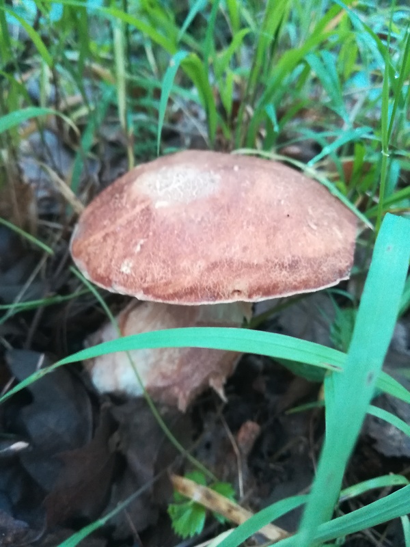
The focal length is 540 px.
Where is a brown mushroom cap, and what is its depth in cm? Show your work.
Position in the image: (214, 232)
Endpoints: (73, 234), (354, 230)
Span in pixels = sqrt((354 - 73)^2 + (234 - 230)^2) = 281 px
Actual span ≈ 11.4 cm
Depth = focal length * actual span / span in pixels = 540 * 11.4 / 281 = 21.9 cm
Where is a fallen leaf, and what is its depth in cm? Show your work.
Position in the image: (84, 478)
Endpoints: (52, 524), (113, 420)
Span in pixels = sqrt((113 - 52)^2 + (524 - 420)^2) = 121 px
Actual span ≈ 5.0 cm
Depth = focal length * actual span / span in pixels = 540 * 5.0 / 121 = 22.3 cm
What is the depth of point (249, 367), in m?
0.282
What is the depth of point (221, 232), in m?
0.213
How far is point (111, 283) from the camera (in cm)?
21.8
